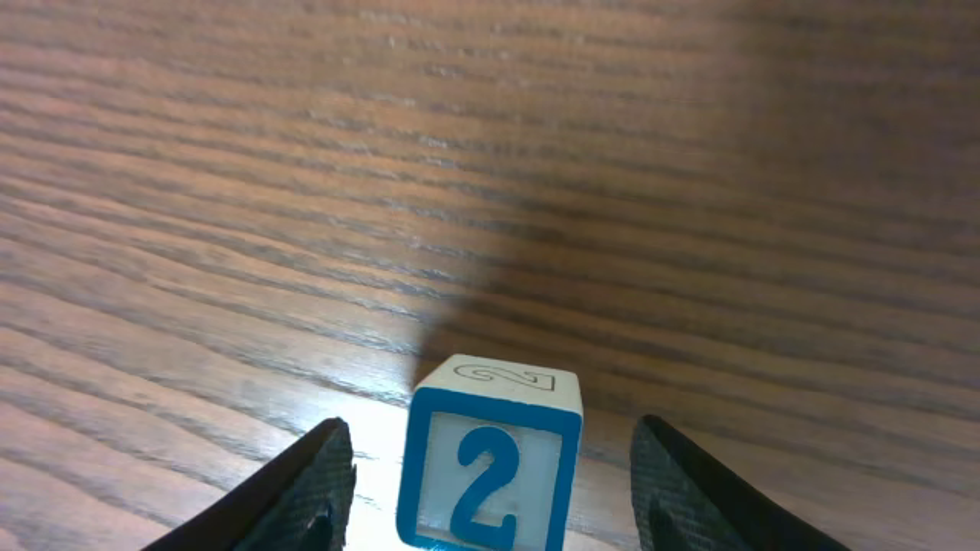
Question: Lining up with the block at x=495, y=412 — what's the left/right and up/down move for the gripper (inches)?
Answer: About 0.1 inches right and 0.6 inches up.

Question: How far is the block from me, looking through this camera (inches)?
Answer: I'd estimate 3.2 inches.

